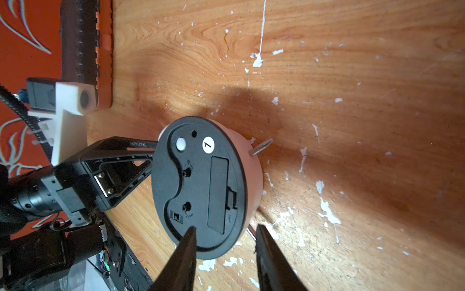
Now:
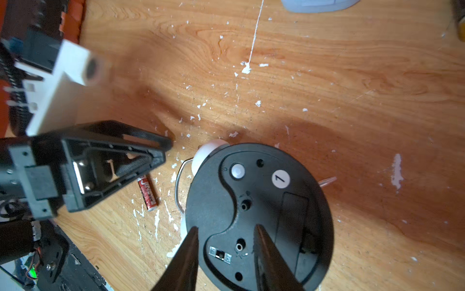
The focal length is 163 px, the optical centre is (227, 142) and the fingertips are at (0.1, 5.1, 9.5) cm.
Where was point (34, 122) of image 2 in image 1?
[54, 153]
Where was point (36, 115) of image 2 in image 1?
[54, 147]
